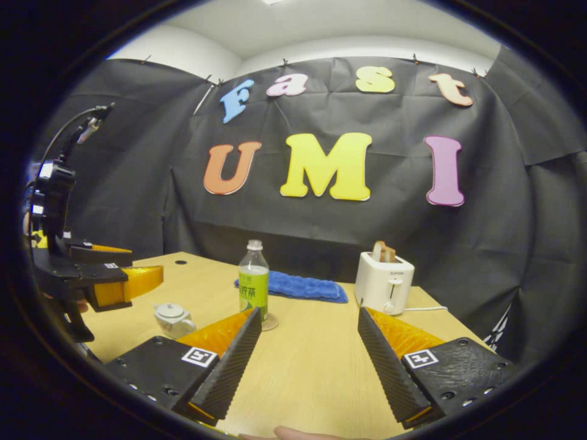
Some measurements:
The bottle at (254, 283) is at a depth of 358 millimeters.
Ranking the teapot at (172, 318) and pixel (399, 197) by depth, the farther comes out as pixel (399, 197).
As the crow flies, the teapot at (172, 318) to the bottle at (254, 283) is 185 millimeters.
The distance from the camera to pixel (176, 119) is 1019 millimeters.
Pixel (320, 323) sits 410 millimeters from the camera.
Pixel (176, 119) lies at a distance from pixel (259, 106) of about 640 millimeters.
